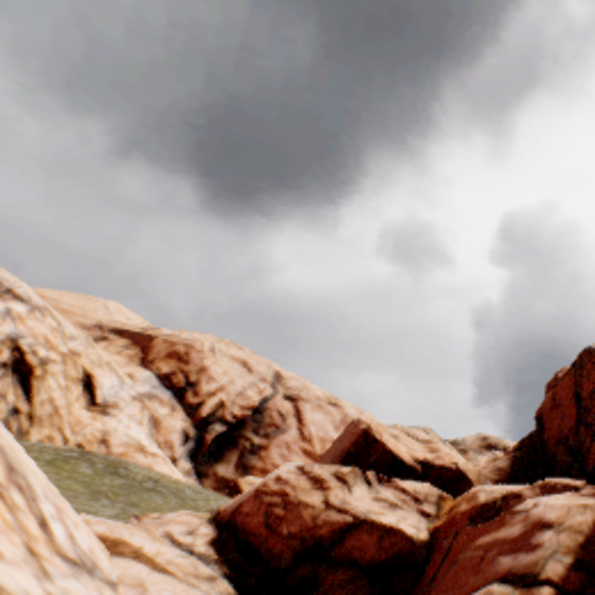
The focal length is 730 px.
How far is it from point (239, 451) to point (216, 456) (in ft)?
7.44

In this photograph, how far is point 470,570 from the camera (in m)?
15.7

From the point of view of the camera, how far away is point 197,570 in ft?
62.7

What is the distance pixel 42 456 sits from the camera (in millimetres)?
39983

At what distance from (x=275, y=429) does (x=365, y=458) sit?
157 feet

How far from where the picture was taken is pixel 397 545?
747 inches

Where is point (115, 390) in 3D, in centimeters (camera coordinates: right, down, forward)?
(-1353, 744, 5991)

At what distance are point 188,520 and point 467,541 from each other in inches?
345

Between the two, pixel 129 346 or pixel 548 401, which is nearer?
pixel 548 401

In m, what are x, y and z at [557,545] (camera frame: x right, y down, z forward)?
(5.33, 5.14, 14.10)

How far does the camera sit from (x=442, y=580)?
16588 millimetres

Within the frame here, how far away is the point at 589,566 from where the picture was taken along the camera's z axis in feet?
44.3

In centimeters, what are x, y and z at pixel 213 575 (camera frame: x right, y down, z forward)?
(-204, 724, 1926)

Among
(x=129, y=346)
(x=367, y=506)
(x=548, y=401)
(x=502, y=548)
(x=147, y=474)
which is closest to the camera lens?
(x=502, y=548)

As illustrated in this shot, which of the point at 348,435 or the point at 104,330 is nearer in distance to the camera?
the point at 348,435

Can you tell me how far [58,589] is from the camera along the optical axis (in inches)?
157

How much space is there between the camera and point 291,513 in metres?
20.5

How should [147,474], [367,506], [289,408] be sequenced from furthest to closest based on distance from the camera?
1. [289,408]
2. [147,474]
3. [367,506]

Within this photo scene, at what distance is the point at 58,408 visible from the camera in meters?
50.7

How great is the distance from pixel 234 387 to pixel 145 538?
161ft

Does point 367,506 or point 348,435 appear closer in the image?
point 367,506

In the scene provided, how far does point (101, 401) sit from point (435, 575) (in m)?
44.8

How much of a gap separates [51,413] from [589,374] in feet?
113
